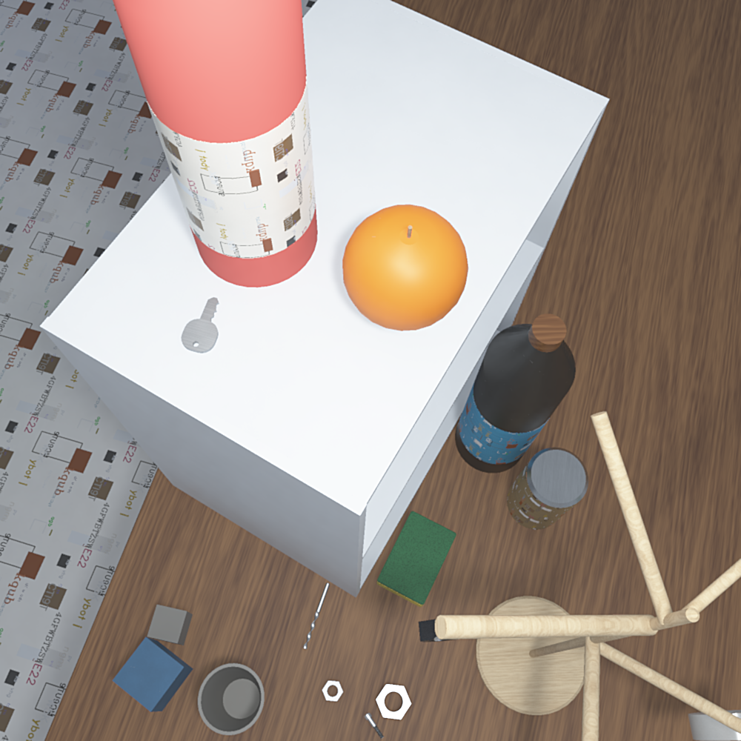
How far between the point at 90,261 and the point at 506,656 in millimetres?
1456

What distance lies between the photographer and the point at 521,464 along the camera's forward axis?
95.2 centimetres

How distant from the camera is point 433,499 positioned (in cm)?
93.2

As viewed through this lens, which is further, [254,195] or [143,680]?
[143,680]

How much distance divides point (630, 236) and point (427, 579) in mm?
559

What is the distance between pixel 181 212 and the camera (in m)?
0.57

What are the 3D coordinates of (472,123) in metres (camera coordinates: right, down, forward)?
(0.080, -0.194, 0.610)

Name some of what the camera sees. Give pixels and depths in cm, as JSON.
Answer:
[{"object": "block", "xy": [153, 675], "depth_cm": 80.1}]

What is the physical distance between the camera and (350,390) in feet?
1.71

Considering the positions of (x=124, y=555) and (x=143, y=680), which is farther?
(x=124, y=555)

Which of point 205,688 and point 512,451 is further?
point 512,451

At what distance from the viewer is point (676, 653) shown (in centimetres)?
87.0

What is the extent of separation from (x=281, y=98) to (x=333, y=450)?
22.0cm

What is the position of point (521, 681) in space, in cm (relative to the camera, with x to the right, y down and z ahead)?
(16.3, 33.7, 84.2)

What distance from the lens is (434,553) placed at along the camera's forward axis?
2.887 feet

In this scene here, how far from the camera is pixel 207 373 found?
523 mm

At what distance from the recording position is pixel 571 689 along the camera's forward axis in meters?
0.84

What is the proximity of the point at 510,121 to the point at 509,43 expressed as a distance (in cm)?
69.1
